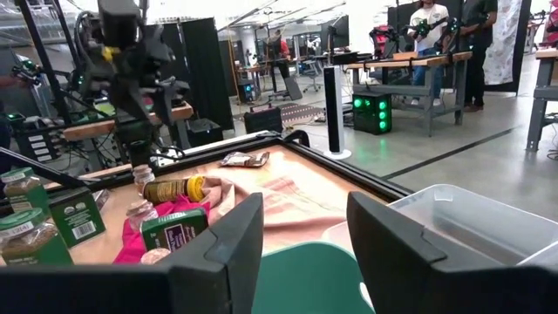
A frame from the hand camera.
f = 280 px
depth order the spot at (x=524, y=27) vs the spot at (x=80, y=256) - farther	spot at (x=524, y=27)
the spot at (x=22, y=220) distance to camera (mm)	329
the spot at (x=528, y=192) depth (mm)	1742
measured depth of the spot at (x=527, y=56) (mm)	3743
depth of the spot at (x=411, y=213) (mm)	345
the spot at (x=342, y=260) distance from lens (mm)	237
